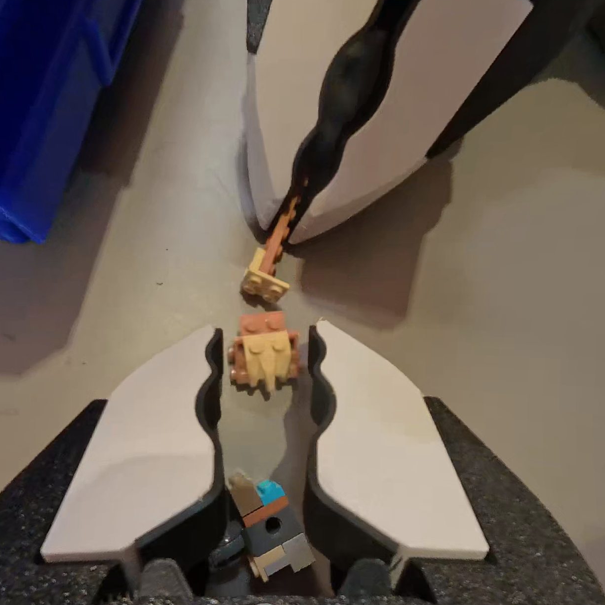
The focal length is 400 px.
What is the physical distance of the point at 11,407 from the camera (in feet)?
0.41

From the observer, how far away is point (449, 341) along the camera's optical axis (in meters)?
0.17

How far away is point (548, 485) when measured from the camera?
164 millimetres

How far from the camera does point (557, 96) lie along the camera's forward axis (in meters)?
0.23

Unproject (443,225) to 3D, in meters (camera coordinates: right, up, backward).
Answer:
(0.062, 0.032, -0.193)

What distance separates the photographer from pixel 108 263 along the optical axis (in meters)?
0.15

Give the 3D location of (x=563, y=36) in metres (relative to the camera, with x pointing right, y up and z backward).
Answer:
(0.067, 0.067, -0.123)

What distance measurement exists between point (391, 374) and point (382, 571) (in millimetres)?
53

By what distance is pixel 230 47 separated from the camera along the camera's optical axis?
0.20m

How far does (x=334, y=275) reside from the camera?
0.563 feet

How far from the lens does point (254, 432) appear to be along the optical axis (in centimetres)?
14.3

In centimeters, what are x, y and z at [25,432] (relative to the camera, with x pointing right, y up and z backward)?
(-9.5, -4.5, -12.3)

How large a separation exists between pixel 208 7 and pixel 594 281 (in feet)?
0.71

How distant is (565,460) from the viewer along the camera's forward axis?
0.557ft
